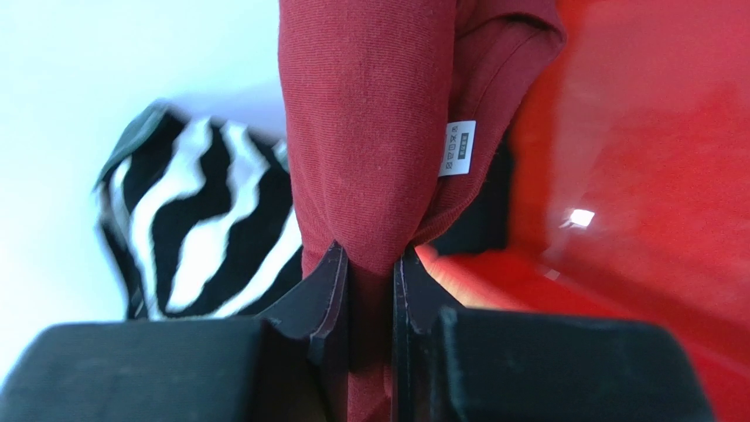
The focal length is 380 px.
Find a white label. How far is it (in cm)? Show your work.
Position in the image: (459, 129)
Edges: (453, 174), (461, 121)
Size in pixels = √((461 - 453)² + (174 - 121)²) = 54 px
True size ≈ 1.9 cm
Distance from the camera = focal length · true size / size in pixels = 380 · 1.9 / 54 = 13.4 cm
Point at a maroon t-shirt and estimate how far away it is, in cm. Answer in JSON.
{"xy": [396, 66], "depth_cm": 10.8}
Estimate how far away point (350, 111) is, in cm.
11.2
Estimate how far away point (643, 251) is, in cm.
26.3
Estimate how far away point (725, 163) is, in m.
0.233
